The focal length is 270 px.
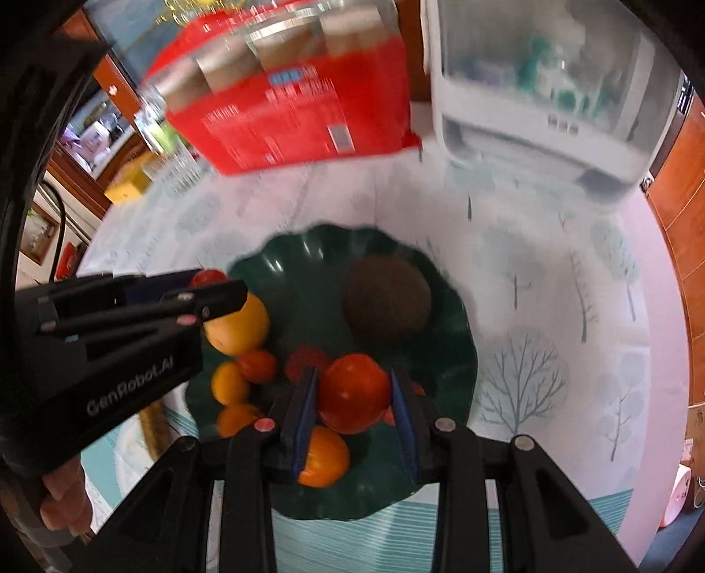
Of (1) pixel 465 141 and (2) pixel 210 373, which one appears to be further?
(1) pixel 465 141

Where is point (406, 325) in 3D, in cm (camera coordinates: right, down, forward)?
(3.3, 1.4, 16.6)

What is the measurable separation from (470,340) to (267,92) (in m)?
0.294

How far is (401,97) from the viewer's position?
0.731ft

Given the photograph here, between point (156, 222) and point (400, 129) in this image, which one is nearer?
point (400, 129)

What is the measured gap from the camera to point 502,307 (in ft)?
0.663

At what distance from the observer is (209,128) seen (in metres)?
0.240

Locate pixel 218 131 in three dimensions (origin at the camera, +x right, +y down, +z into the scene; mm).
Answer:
(-164, -208, 247)

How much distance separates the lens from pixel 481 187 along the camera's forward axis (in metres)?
0.253

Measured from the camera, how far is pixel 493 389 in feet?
0.591

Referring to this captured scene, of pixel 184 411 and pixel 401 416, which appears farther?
pixel 184 411

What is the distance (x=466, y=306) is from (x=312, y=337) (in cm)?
13.0

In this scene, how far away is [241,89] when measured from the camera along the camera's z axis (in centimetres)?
19.3

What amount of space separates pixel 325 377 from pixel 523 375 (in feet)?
0.531

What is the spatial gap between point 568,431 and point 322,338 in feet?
0.742

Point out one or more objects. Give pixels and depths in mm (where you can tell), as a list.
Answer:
- yellow fruit (238, 326): 187 mm
- brown round fruit (388, 300): 164 mm
- dark green leaf-shaped plate (309, 273): 238 mm
- white clear-fronted appliance (542, 88)
- small red fruit (258, 366): 192 mm

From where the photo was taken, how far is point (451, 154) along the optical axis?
255mm

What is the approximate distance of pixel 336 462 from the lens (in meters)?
0.152
